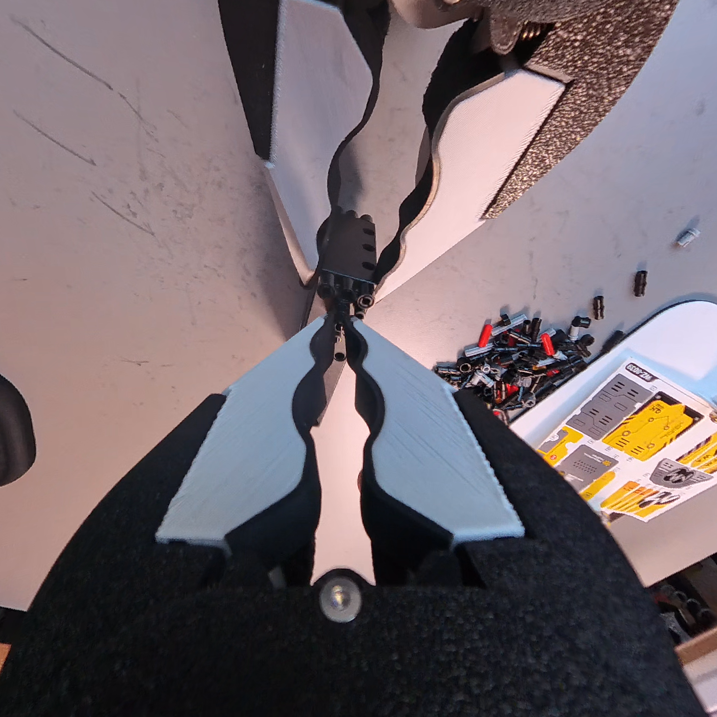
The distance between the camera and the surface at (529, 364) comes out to 26.0cm.
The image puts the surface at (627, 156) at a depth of 20.2cm.
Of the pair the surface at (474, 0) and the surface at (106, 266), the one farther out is the surface at (106, 266).
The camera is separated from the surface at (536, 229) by 22.1cm.
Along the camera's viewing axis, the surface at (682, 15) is 17.2cm out.
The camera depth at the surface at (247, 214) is 20.6cm.
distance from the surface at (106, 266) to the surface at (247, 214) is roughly 9.2cm
